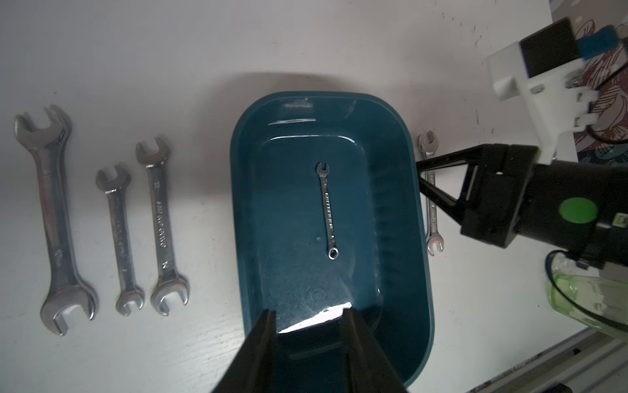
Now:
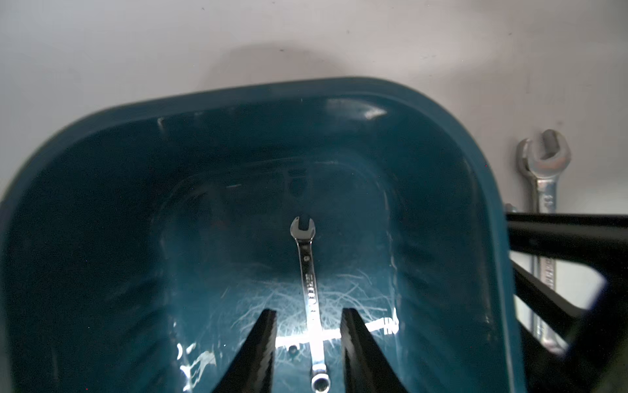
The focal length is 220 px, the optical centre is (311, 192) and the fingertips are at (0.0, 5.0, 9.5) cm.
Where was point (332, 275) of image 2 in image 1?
[337, 196]
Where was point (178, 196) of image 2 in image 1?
[261, 145]
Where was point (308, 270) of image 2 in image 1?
[326, 192]
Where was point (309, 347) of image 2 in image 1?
[326, 234]
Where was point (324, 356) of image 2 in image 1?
[334, 238]
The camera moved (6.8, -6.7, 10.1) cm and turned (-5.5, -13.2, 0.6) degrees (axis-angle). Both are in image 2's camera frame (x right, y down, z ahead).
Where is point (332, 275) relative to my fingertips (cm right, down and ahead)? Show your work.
Match in image 1: (337, 196)
Lens distortion: small
With the camera's turn undone = (337, 196) rotated by (5.5, 13.2, -0.6) degrees = (391, 174)
Disparity in y = 174 - 275 = -101 px
Pixels from centre = 174 - 192 = -18 px
Depth = (focal length · move down - pixels from centre · move ahead) / disparity = (220 · (-6.7) - (-18) · 10.1) / (-101) = (-1474 - (-181.8)) / (-101) = -1292.2 / (-101) = 12.8 cm
Right of the camera ≈ 1.2 cm
Down from the camera ≈ 4.5 cm
From the fingertips = (right, down, depth) - fingertips = (1.2, 4.5, 12.8) - (0.0, 5.0, 9.5) = (1.2, -0.5, 3.3) cm
Would closing now pinch that exact spot? no
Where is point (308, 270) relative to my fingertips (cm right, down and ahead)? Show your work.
Match in image 1: (326, 192)
Lens distortion: small
With the camera's turn undone = (326, 192) rotated by (5.5, 13.2, -0.6) degrees = (379, 170)
Disparity in y = 170 - 270 = -100 px
Pixels from centre = 170 - 192 = -22 px
Depth = (focal length · move down - pixels from centre · move ahead) / disparity = (220 · (-6.7) - (-22) · 10.1) / (-100) = (-1474 - (-222.2)) / (-100) = -1251.8 / (-100) = 12.5 cm
Right of the camera ≈ -0.2 cm
Down from the camera ≈ 4.1 cm
From the fingertips = (right, down, depth) - fingertips = (-0.2, 4.1, 12.5) - (0.0, 5.0, 9.5) = (-0.2, -0.9, 3.0) cm
Would closing now pinch that exact spot? no
